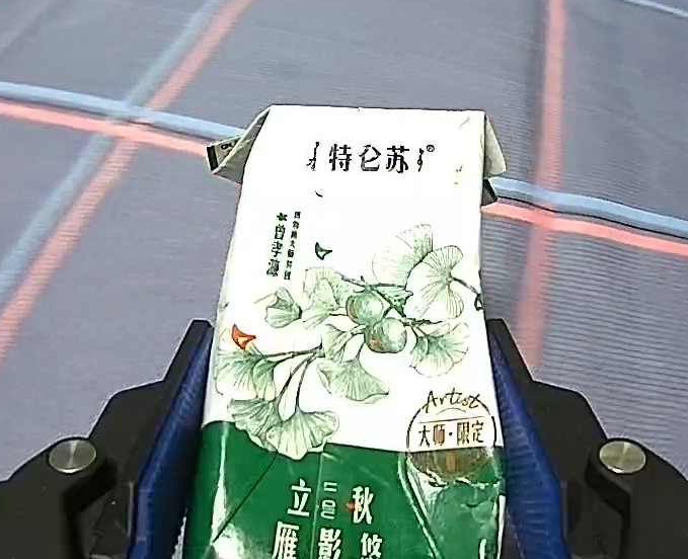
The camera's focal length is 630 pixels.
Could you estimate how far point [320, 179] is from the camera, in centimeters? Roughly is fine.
About 12 cm
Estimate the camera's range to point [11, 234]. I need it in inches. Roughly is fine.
About 7 in
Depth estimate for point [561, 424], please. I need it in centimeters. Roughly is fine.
About 9 cm
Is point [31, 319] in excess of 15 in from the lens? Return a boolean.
False
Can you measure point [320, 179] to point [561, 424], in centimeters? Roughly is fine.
About 7 cm
